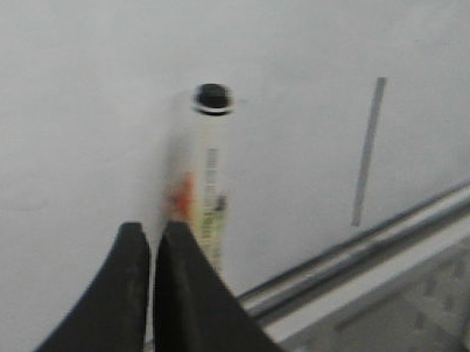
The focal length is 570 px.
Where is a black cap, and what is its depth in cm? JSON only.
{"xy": [214, 97], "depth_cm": 22.7}
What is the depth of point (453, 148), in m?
0.385
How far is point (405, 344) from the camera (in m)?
0.517
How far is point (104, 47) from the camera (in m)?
0.213
